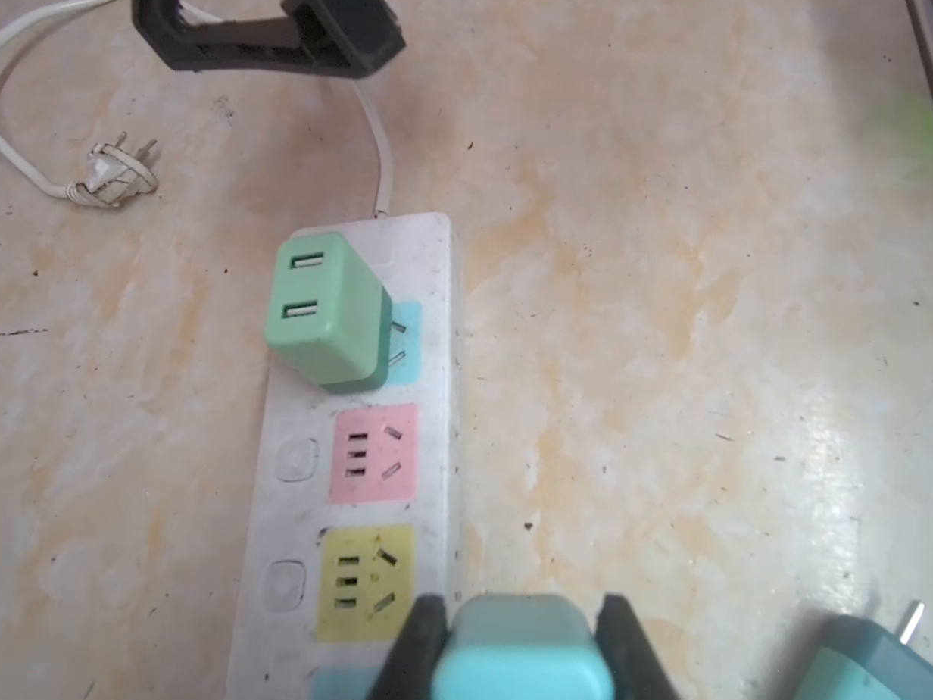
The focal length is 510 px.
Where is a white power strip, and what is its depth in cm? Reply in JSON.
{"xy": [357, 482], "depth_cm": 19.2}
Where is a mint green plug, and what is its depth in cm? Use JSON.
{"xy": [326, 327], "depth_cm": 16.4}
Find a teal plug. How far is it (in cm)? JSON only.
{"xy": [523, 677], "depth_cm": 7.0}
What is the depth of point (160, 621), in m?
0.213
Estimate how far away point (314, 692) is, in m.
0.168
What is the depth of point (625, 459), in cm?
21.1
